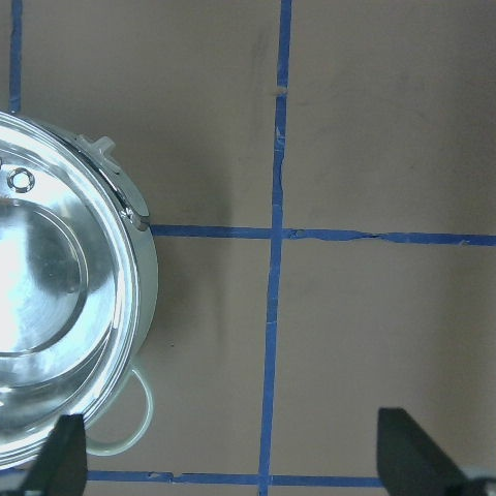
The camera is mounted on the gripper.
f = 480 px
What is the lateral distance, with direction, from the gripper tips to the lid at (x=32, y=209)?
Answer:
14.5 centimeters left
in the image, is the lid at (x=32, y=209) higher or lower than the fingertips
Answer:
Higher
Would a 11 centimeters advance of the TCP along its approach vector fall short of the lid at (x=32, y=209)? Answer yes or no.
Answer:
Yes
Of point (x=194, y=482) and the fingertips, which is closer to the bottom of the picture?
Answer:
Point (x=194, y=482)
